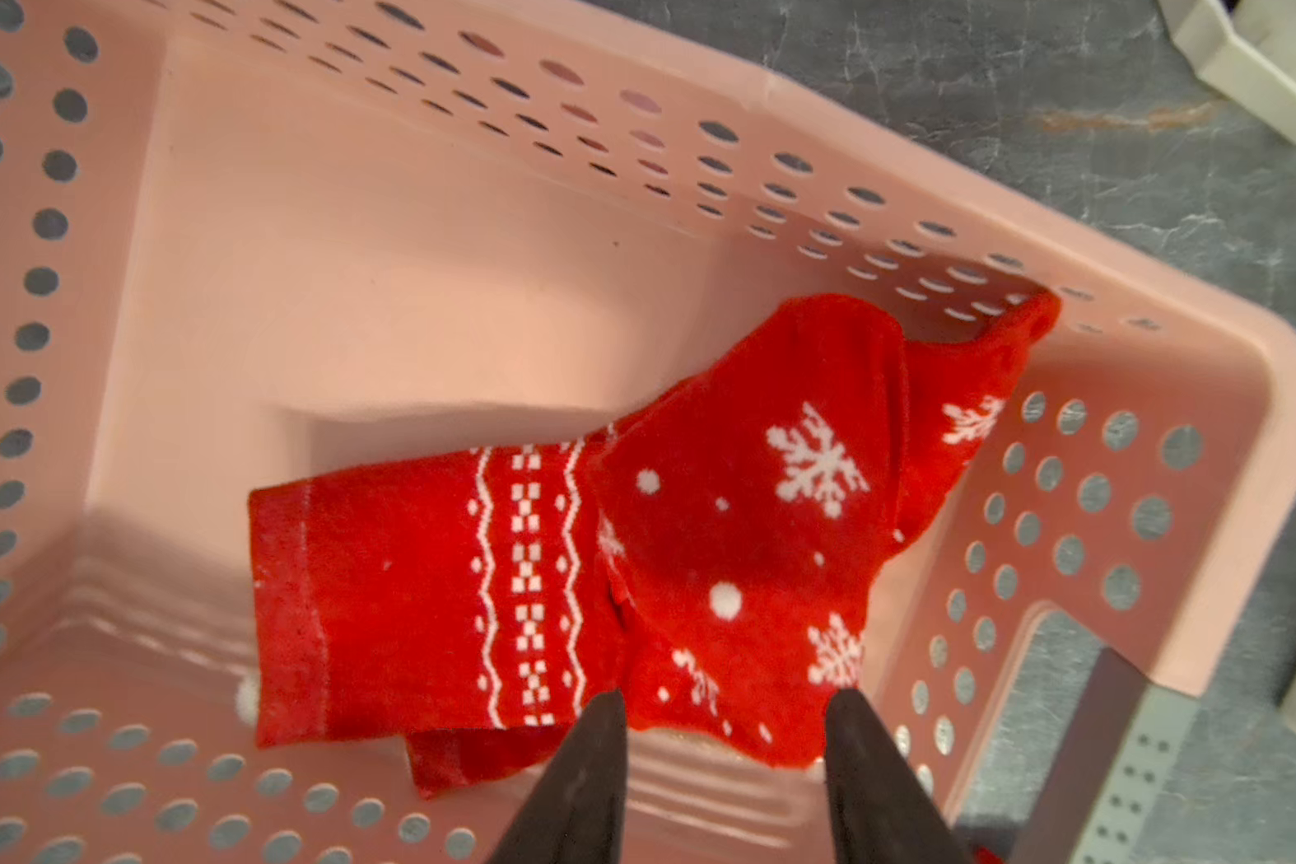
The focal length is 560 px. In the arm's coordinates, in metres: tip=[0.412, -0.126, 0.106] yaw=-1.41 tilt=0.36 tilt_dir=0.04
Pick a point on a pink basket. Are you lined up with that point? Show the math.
Pink basket: pixel (1251, 471)
Where the gripper would land: (708, 632)
Error right in the picture: about 0.097 m
Error up in the picture: about 0.039 m
Picture right, in the arm's axes = (cos(yaw), sin(yaw)) = (cos(-1.41), sin(-1.41)) = (0.160, -0.987)
Picture up, in the arm's axes = (-sin(yaw), cos(yaw)) = (0.987, 0.160)
Move = error right * picture right + error up * picture up = 0.097 * (0.160, -0.987) + 0.039 * (0.987, 0.160) = (0.054, -0.089) m
Goal = tip + move = (0.412, -0.126) + (0.054, -0.089) = (0.466, -0.215) m
Length of the move = sqrt(0.054^2 + (-0.089)^2) = 0.104 m
Lined up (within 0.02 m)? 0.104 >= 0.02, so no
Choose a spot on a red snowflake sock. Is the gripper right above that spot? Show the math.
Red snowflake sock: pixel (687, 539)
Where the gripper would land: (708, 632)
Error right in the picture: about -0.004 m
Error up in the picture: about 0.019 m
Picture right, in the arm's axes = (cos(yaw), sin(yaw)) = (cos(-1.41), sin(-1.41)) = (0.160, -0.987)
Picture up, in the arm's axes = (-sin(yaw), cos(yaw)) = (0.987, 0.160)
Move = error right * picture right + error up * picture up = -0.004 * (0.160, -0.987) + 0.019 * (0.987, 0.160) = (0.018, 0.007) m
Goal = tip + move = (0.412, -0.126) + (0.018, 0.007) = (0.430, -0.119) m
Length of the move = sqrt(0.018^2 + 0.007^2) = 0.019 m
Lined up (within 0.02 m)? 0.019 < 0.02, so yes
